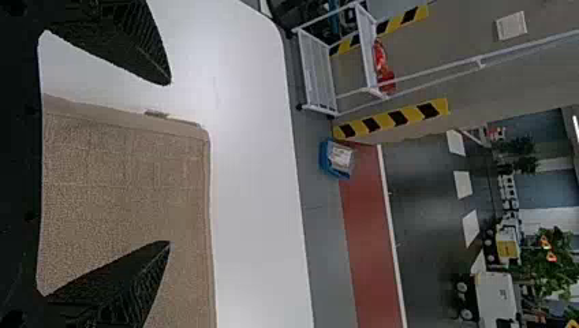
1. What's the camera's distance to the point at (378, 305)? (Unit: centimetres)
239
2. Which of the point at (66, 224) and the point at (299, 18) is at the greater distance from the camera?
point at (299, 18)
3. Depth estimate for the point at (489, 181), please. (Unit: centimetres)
1038
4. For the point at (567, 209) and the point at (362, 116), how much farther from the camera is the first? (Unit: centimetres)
920
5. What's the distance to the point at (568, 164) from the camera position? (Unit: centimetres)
1118
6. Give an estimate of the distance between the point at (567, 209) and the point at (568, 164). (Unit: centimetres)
174
